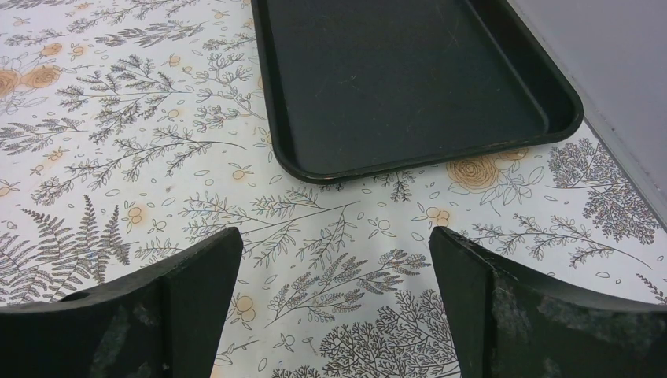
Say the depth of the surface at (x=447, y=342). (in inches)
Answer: 8.0
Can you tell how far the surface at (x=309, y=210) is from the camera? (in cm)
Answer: 24.5
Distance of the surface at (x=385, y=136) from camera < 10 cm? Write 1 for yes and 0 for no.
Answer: 0
